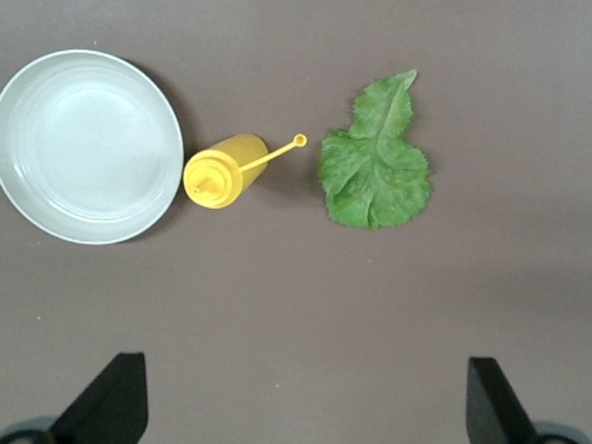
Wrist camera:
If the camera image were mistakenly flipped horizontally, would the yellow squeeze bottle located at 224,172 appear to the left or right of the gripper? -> right
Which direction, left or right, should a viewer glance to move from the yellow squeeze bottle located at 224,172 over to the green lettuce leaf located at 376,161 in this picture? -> right
